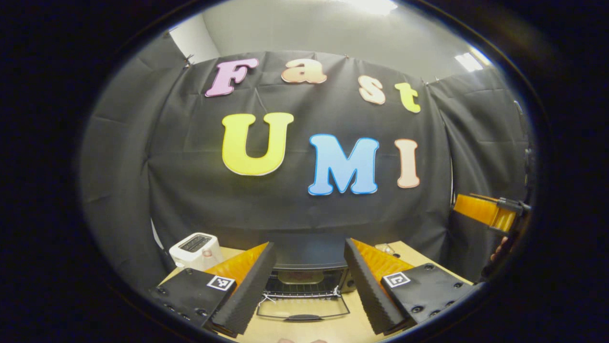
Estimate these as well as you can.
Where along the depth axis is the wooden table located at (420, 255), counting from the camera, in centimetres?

50.6

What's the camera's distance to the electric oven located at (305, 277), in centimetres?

42.4

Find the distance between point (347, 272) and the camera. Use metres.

0.343

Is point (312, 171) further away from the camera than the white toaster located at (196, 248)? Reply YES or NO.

YES

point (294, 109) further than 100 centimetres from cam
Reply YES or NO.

NO

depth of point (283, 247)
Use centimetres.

45.6

